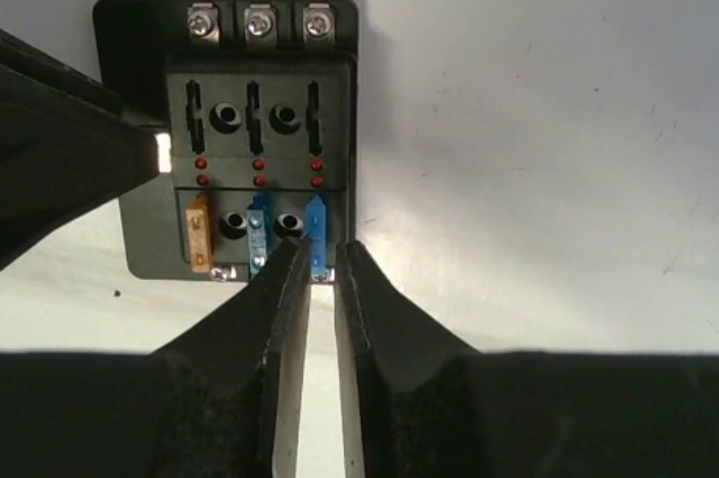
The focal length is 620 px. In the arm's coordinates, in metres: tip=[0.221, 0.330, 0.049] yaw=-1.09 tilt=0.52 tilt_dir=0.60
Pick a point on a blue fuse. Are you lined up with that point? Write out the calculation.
Blue fuse: at (316, 216)
Spot straight below the gripper: (314, 231)
Gap right in the image ≈ 0.001 m
Gap up in the image ≈ 0.004 m
Image right, in the arm's axes = (cos(yaw), sin(yaw)) = (cos(-1.09), sin(-1.09)) = (0.462, -0.887)
Image up, in the arm's axes = (-sin(yaw), cos(yaw)) = (0.887, 0.462)
Move = gap right × image right + gap up × image up = 0.001 × (0.462, -0.887) + 0.004 × (0.887, 0.462) = (0.004, 0.001) m
Target = tip + move = (0.221, 0.330) + (0.004, 0.001) = (0.225, 0.331) m
Distance to move = √(0.004² + 0.001²) = 0.004 m
Lined up (within 0.02 m)? 0.004 < 0.02, so yes
